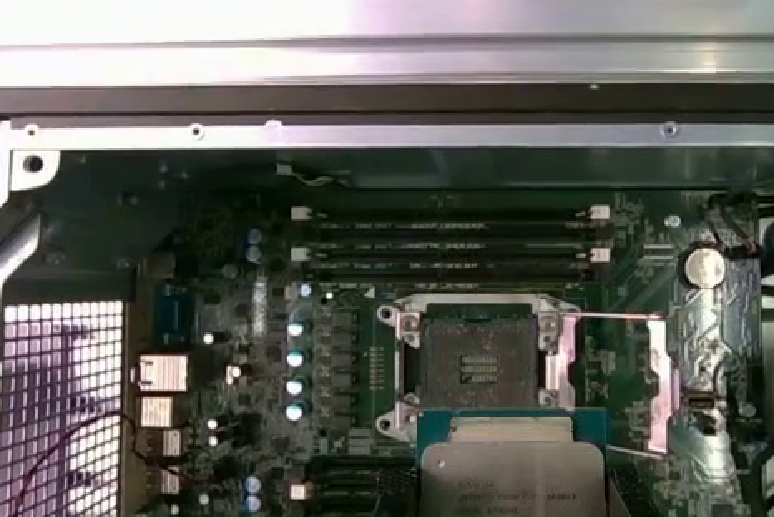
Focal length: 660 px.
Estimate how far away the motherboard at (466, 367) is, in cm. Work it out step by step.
Physical size: about 28.5 cm
Opposite edges: (186, 371), (760, 363)
Apparent size = sqrt((760 - 186)^2 + (371 - 363)^2) = 574 px
Depth = focal length * physical size / apparent size = 660 * 28.5 / 574 = 32.8 cm
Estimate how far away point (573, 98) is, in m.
0.189
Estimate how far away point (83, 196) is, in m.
0.225
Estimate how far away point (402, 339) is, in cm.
33.2
